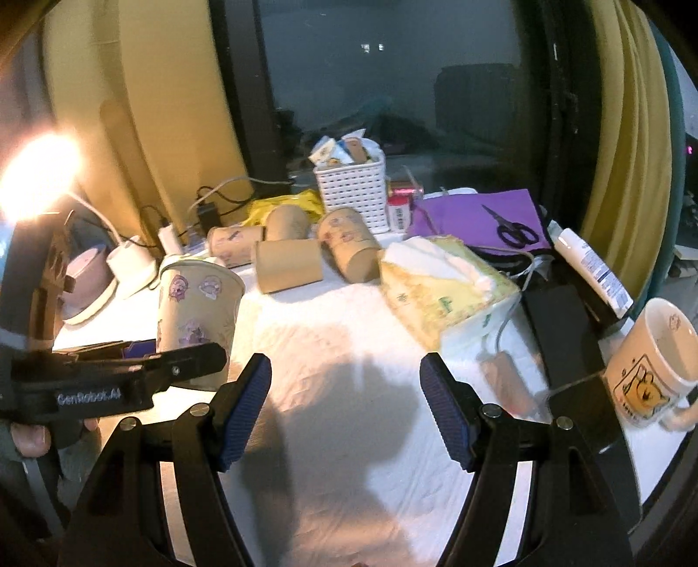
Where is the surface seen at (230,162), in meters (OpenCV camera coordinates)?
(-0.201, -0.219, 0.410)

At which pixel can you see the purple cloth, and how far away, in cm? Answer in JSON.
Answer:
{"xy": [458, 218], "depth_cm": 35.3}

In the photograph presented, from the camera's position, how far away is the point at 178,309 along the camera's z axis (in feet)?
0.51

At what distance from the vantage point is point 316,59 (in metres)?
0.39

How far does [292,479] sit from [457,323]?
177 mm

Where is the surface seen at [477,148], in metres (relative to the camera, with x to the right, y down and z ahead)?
(0.392, -0.409, 0.653)

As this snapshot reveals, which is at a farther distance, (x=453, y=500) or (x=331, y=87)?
(x=331, y=87)

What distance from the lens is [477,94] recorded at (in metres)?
0.55

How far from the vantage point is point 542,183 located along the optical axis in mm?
700

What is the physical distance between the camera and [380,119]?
519mm

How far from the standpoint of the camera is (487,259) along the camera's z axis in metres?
0.30

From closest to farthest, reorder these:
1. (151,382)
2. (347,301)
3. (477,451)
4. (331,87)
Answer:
(477,451), (151,382), (347,301), (331,87)

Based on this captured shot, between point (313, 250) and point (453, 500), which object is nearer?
point (453, 500)

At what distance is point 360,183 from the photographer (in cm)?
37.5

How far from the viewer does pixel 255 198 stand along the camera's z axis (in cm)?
48.3

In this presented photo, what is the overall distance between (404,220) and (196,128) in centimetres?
38.1

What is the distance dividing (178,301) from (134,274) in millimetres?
412

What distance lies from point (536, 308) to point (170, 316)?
1.016 ft
